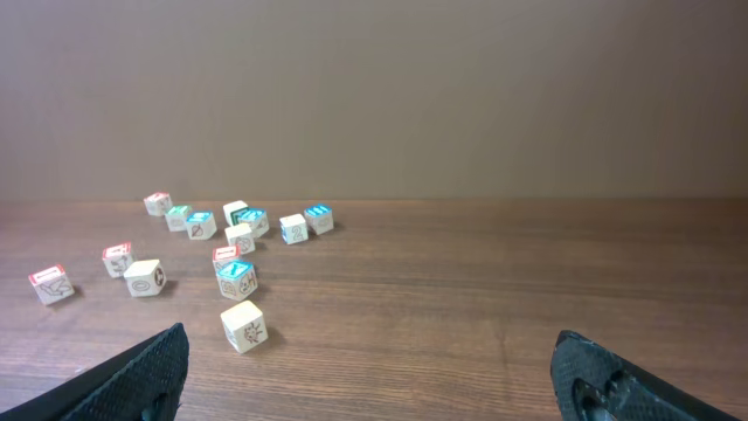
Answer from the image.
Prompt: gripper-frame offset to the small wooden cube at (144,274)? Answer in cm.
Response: 26 centimetres left, 17 centimetres down, 28 centimetres forward

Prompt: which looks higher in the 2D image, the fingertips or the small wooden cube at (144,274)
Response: the small wooden cube at (144,274)

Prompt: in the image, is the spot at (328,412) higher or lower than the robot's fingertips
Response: lower

